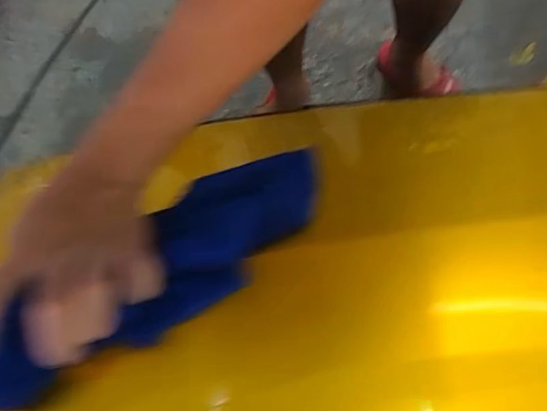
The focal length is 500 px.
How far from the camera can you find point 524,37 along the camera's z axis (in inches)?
48.77

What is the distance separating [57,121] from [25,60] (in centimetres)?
21.0

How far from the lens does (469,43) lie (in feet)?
4.014

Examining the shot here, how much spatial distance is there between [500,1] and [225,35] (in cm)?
120.4

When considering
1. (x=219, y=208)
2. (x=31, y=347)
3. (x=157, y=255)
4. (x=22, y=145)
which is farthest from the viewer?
(x=22, y=145)

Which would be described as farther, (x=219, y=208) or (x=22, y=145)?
(x=22, y=145)

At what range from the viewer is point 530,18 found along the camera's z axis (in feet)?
4.132

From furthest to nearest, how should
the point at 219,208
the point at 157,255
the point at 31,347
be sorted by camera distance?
the point at 219,208
the point at 157,255
the point at 31,347

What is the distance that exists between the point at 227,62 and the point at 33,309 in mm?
199

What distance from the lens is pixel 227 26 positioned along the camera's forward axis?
33.6 cm

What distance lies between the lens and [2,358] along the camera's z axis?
287mm

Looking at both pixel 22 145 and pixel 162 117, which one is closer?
pixel 162 117

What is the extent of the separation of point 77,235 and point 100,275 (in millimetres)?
45

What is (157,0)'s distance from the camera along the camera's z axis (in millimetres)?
1265

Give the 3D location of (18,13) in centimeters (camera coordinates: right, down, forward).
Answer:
(-66.0, -49.3, 125.0)

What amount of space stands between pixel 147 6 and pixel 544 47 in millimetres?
991

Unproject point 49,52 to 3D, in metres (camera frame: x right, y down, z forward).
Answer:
(-0.571, -0.390, 1.236)

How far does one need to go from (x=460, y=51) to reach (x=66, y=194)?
1.115 m

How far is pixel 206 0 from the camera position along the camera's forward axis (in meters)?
0.331

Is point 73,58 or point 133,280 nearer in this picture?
point 133,280

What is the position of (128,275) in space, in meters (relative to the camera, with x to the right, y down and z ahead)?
(-0.090, 0.043, 0.305)

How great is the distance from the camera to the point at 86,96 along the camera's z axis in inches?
46.93

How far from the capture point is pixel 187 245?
1.112ft
